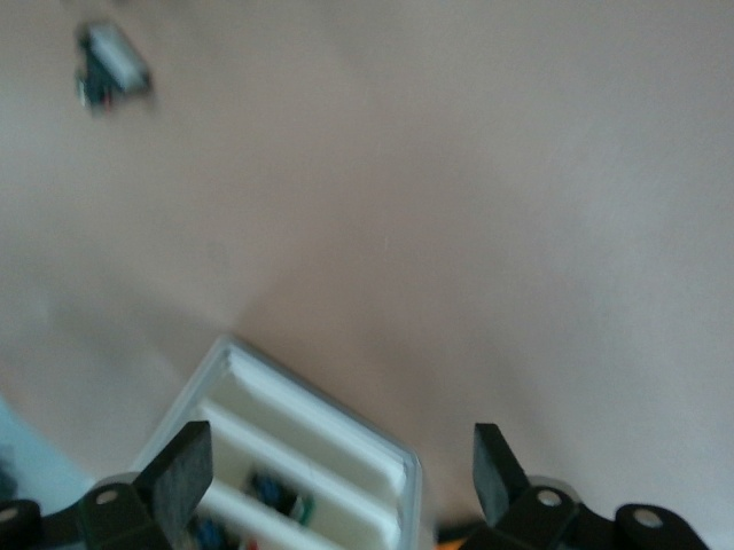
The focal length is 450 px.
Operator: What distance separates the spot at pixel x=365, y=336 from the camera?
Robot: 47.4 centimeters
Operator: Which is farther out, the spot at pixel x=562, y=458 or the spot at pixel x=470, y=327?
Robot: the spot at pixel x=562, y=458
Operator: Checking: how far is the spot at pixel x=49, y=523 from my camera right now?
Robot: 10.1 centimeters
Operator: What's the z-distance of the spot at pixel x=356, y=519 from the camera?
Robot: 49.0 centimeters
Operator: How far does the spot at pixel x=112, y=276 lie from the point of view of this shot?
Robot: 49.8 centimeters
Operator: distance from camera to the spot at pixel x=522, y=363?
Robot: 45.3 centimeters
